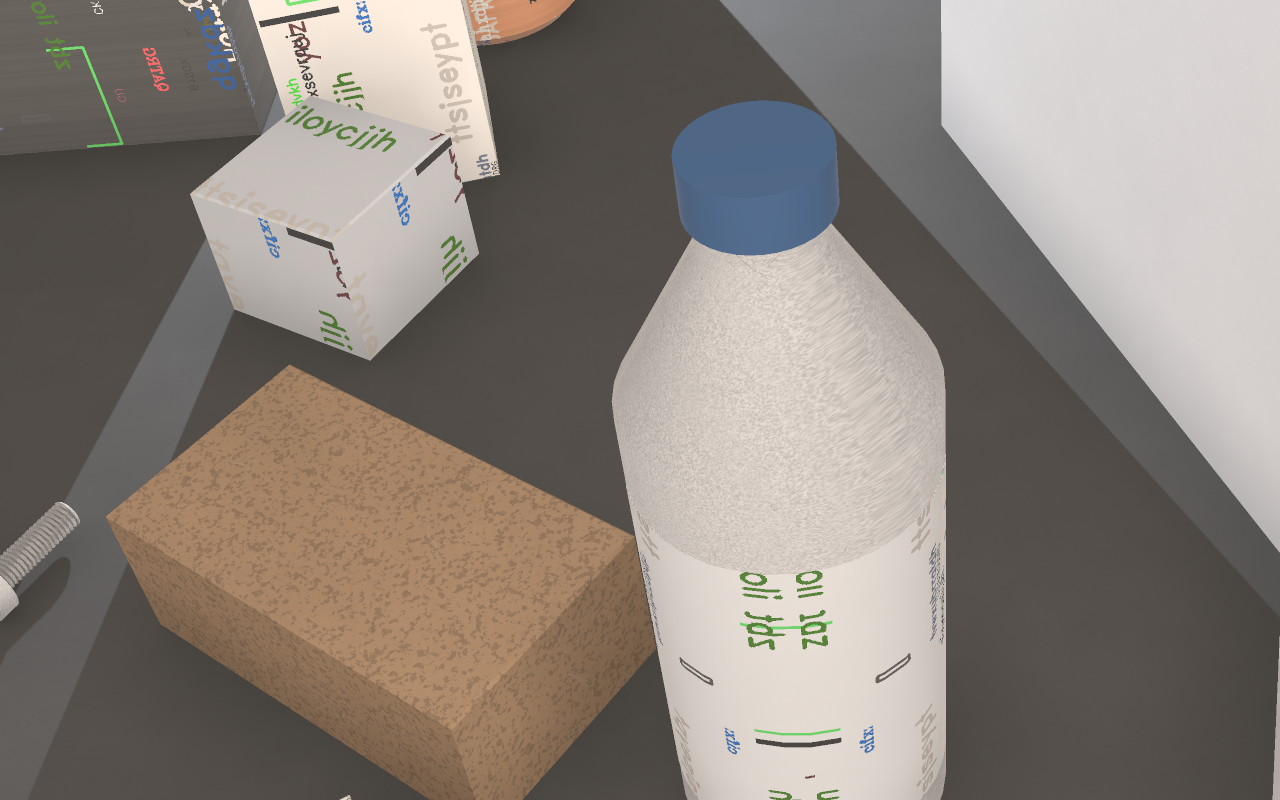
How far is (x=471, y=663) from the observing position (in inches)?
16.40

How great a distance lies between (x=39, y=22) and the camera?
659mm

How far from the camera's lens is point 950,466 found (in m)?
0.511

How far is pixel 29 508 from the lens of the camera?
21.60 inches

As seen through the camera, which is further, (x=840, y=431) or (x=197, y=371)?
(x=197, y=371)

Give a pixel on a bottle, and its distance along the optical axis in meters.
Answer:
(787, 483), 0.321 meters

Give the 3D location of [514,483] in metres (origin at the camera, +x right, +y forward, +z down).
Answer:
(-0.034, 0.460, 0.023)

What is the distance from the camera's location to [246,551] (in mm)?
454

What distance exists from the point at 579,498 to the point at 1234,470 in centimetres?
19.3

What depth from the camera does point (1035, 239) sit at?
1.901ft

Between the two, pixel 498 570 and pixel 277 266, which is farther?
pixel 277 266

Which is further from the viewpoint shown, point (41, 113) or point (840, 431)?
point (41, 113)

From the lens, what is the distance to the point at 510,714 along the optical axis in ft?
1.388

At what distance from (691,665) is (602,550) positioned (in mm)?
71

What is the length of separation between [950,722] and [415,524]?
0.152 meters

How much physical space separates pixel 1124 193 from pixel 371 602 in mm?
251

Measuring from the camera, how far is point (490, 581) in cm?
43.5

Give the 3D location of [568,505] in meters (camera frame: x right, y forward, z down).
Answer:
(-0.019, 0.451, 0.028)
